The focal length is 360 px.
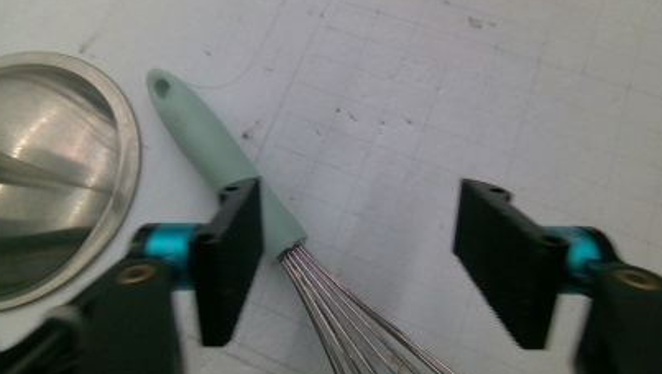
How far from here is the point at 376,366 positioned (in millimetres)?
165

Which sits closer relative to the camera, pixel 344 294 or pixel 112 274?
pixel 112 274

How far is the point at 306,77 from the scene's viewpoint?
201 millimetres

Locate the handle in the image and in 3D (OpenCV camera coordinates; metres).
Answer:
(216, 155), at (-0.058, -0.016, 0.179)

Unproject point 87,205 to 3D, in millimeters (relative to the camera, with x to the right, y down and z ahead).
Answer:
(-128, 10, 184)

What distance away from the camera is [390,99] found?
0.644 ft

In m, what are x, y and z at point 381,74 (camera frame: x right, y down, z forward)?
(0.028, -0.063, 0.200)

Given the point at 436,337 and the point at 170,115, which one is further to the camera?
the point at 170,115

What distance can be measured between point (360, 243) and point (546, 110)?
0.403ft

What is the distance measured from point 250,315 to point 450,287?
0.098m

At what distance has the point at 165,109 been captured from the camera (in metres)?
0.190

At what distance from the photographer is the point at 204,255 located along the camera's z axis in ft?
0.229

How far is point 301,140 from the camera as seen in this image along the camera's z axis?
0.192 metres

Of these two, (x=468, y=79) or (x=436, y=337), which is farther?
(x=468, y=79)

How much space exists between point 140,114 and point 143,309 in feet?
0.571

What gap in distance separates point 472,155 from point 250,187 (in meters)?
0.133

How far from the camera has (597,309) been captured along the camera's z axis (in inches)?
2.42

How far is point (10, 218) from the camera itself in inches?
7.07
